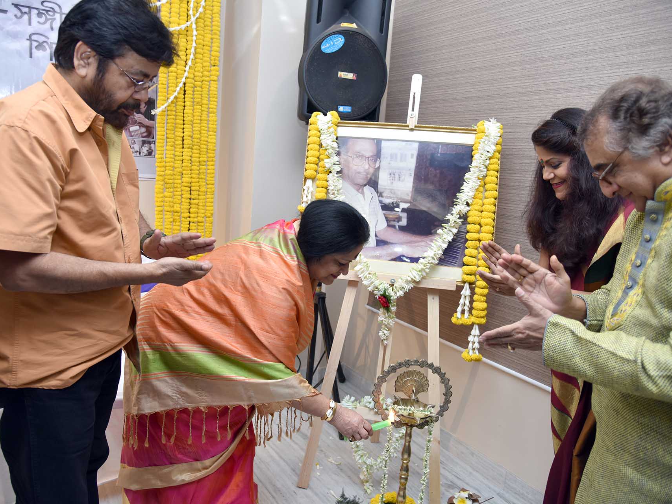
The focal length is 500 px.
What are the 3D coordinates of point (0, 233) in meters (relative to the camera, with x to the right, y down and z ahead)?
(-0.63, -0.04, 0.94)

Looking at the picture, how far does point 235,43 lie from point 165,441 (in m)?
2.65

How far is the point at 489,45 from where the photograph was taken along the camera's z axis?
2513 mm

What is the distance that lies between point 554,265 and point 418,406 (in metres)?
0.72

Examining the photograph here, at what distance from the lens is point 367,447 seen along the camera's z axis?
270 centimetres

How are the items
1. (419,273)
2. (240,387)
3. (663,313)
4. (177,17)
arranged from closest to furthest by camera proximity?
(663,313)
(240,387)
(419,273)
(177,17)

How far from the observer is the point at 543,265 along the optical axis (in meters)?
1.97

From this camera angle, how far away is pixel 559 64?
221 cm

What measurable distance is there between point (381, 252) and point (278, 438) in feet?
3.40

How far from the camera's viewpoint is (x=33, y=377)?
1.07 metres

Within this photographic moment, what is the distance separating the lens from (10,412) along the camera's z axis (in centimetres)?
115

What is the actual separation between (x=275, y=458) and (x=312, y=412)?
3.95 feet

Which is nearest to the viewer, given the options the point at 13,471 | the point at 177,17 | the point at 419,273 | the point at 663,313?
the point at 663,313

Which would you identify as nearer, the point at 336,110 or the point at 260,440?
the point at 260,440

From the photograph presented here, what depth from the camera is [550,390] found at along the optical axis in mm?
2301

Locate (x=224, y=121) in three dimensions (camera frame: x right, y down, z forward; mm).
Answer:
(-782, -918, 3513)

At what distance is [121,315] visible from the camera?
1.23 metres

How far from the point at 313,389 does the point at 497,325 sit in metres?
1.36

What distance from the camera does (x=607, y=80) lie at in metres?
2.05

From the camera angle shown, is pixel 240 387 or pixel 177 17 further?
pixel 177 17

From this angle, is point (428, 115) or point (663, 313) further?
point (428, 115)

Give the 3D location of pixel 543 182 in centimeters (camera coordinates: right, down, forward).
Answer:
(78, -26, 191)

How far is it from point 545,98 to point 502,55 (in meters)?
0.34
